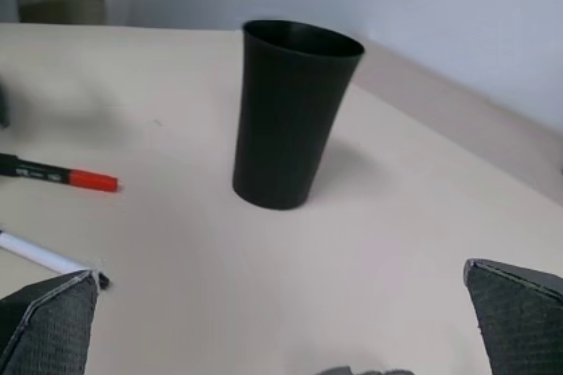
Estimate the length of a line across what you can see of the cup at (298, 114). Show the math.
True span ≈ 13.1 cm
Edges: (292, 208), (304, 23)
Apparent span = √((304 − 292)² + (208 − 23)²) = 185 px
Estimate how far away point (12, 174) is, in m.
0.363
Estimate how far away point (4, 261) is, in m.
0.297
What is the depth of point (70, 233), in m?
0.327
